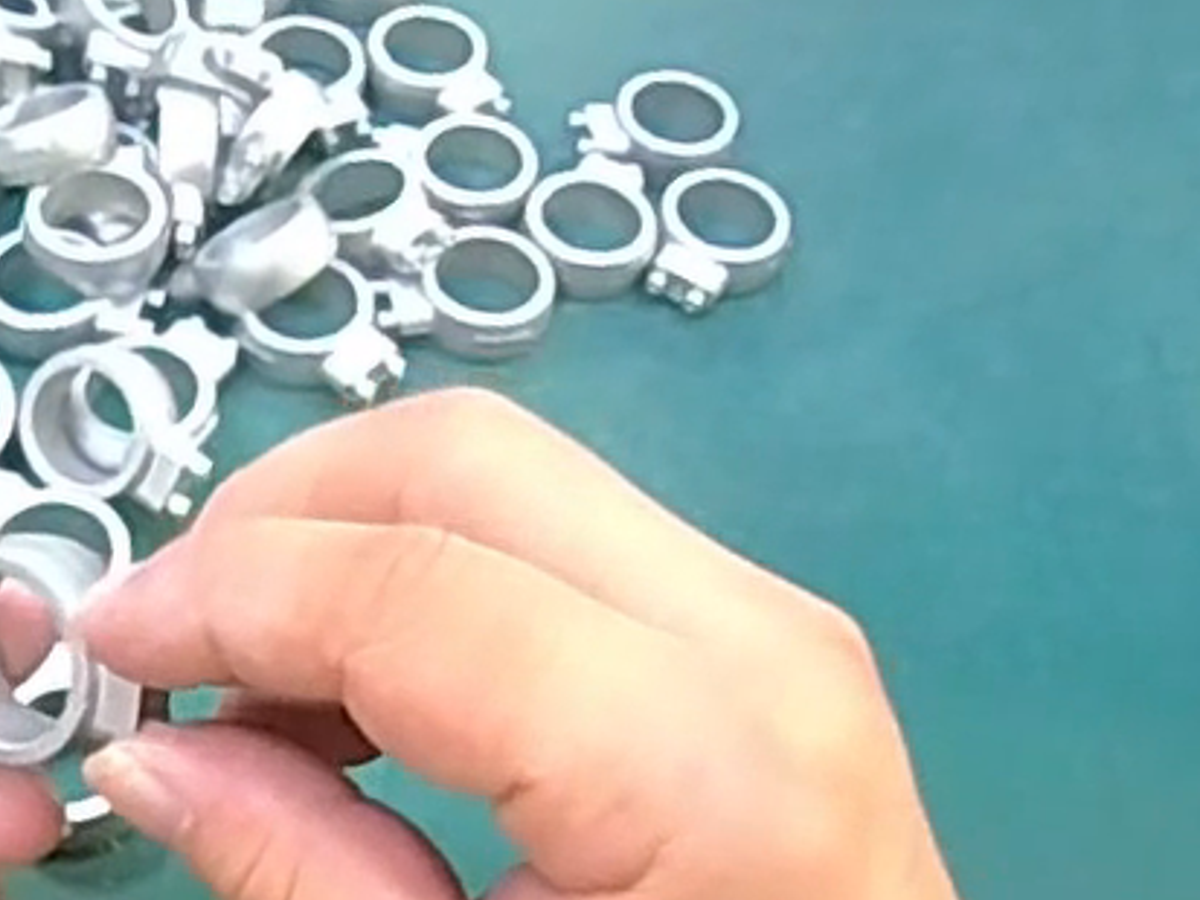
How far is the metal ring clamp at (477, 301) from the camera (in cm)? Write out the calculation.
Edge pixels: (412, 293), (558, 293)
Actual size ≈ 2.7 cm
Size in the image = 558 - 412 = 146 px
Focal length ≈ 1820 px
Depth = focal length · actual size / size in the image = 1820 · 2.7 / 146 = 33.7 cm
